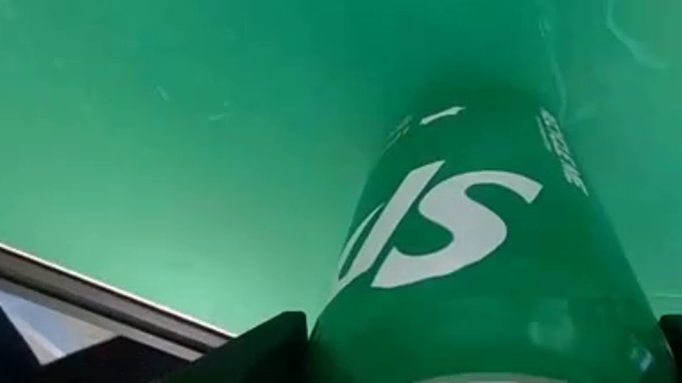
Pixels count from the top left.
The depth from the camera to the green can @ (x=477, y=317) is 3.1 inches.
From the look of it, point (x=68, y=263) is 9.2 inches from the camera.
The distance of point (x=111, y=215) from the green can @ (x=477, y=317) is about 6.9 inches.
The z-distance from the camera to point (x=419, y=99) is 7.0 inches.
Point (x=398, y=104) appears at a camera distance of 7.1 inches.
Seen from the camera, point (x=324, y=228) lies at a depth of 8.2 inches.
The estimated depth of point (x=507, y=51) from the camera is 6.6 inches.
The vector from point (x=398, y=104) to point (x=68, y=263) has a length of 5.6 inches.
